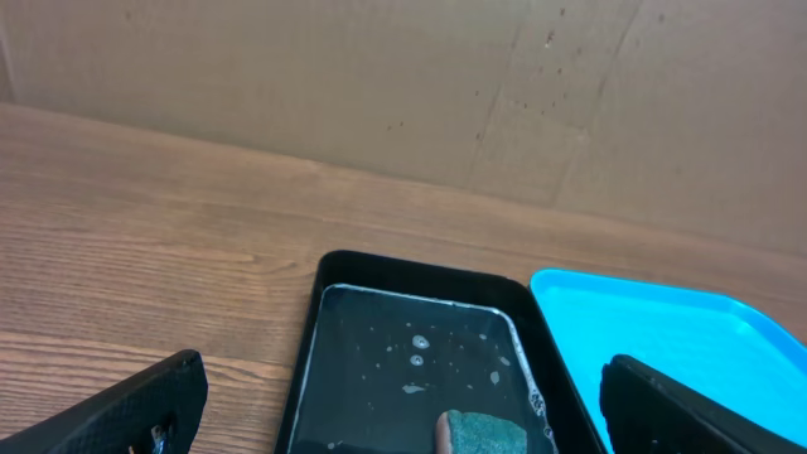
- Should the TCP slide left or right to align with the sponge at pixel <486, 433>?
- right
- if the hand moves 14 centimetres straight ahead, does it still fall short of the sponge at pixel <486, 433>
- no
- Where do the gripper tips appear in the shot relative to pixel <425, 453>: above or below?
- Above.
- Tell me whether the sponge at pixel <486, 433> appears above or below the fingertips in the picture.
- Below.
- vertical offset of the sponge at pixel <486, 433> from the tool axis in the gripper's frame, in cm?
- Down by 14.4 centimetres.
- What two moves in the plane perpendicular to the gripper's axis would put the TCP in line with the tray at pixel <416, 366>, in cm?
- Right by 0.9 centimetres and down by 15.3 centimetres.
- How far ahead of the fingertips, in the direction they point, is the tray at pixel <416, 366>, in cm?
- Approx. 15.6 centimetres.
